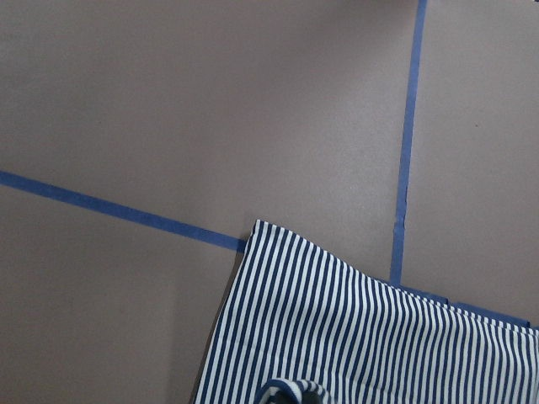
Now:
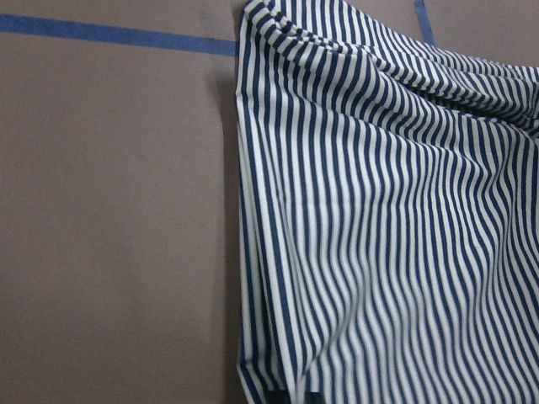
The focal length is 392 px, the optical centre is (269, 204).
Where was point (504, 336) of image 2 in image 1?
out of view
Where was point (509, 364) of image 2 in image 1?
out of view
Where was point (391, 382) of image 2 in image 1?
out of view
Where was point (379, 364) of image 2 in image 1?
out of view
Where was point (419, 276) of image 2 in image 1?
out of view
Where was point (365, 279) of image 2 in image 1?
out of view
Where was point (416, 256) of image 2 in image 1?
out of view
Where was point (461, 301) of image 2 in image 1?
out of view
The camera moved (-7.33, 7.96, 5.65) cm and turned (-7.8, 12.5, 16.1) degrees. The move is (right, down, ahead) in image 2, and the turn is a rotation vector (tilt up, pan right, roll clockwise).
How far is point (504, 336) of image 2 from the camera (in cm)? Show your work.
Match in image 1: out of view, so can't triangulate
Estimated depth ≈ 26.0 cm
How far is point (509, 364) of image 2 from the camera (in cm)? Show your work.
Match in image 1: out of view, so can't triangulate
Estimated depth ≈ 25.3 cm
